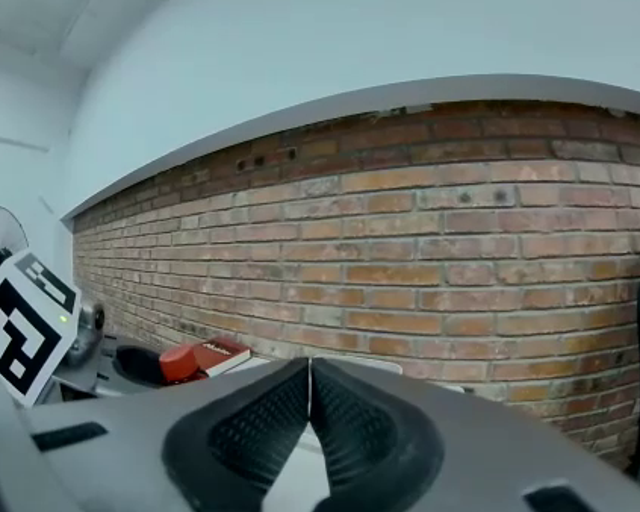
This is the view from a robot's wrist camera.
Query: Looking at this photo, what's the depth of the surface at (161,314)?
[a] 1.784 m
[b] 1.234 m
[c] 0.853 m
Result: c
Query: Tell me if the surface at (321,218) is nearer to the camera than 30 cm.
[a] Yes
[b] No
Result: b
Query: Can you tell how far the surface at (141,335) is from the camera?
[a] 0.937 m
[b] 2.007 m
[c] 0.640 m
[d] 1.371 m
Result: a
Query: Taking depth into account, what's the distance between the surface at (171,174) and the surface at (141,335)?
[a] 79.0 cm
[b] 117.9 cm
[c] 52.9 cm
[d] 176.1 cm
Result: a
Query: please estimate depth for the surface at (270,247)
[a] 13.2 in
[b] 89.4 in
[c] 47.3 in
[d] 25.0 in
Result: d
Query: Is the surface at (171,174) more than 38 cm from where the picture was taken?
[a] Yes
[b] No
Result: a
